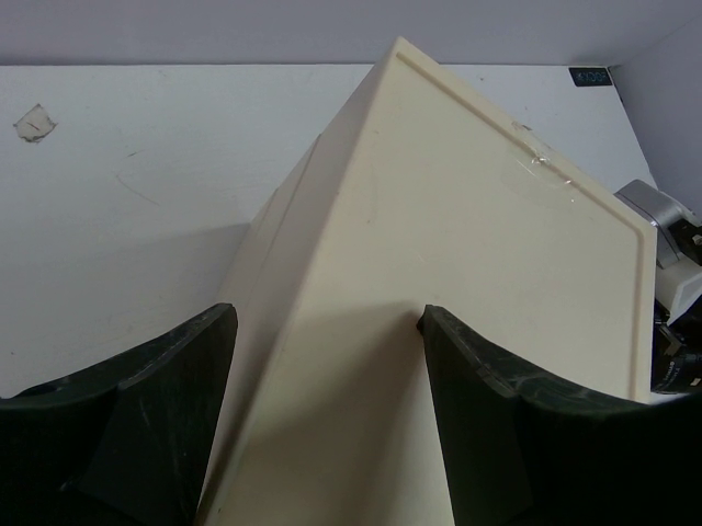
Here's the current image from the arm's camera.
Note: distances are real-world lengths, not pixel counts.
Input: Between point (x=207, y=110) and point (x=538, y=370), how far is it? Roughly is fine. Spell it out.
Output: thirty-eight centimetres
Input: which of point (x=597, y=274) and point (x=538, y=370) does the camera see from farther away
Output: point (x=597, y=274)
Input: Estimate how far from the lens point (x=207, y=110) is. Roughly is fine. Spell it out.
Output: thirty-nine centimetres
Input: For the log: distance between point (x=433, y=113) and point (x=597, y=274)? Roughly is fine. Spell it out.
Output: eleven centimetres
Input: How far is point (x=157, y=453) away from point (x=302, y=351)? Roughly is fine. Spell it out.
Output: five centimetres
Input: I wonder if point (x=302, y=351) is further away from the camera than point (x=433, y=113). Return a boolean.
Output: false
